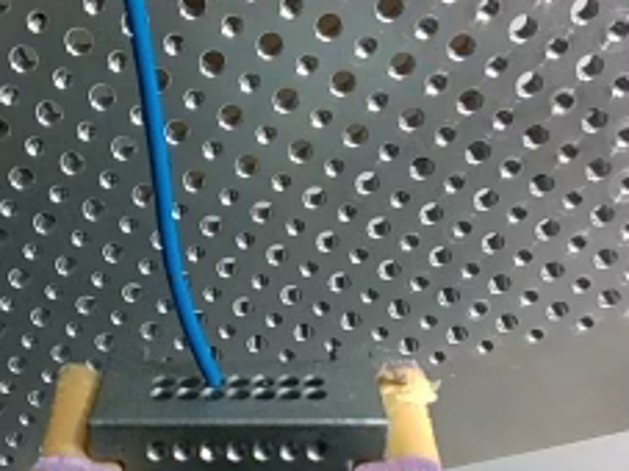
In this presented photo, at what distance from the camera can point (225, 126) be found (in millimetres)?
293

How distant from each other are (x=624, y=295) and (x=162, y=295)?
0.18 m

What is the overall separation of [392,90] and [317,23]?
35 millimetres

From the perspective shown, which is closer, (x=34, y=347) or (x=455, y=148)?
(x=455, y=148)

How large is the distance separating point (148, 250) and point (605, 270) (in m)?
0.18

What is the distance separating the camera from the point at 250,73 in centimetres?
28.4

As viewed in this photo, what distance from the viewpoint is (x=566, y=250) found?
1.099ft

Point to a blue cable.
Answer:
[162,153]

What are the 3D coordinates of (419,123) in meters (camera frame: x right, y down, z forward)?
(0.037, -0.039, 0.301)

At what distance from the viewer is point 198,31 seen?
276mm

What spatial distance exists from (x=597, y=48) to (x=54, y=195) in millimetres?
195

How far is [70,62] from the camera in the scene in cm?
27.6

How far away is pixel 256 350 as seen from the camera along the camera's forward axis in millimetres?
348

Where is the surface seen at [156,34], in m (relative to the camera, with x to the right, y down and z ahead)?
(-0.052, -0.066, 0.274)

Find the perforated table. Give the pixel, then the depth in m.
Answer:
(502, 128), 0.305 m

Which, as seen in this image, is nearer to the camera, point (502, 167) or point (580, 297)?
point (502, 167)

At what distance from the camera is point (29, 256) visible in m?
0.31

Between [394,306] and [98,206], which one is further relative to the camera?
[394,306]

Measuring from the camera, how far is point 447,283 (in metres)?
0.34
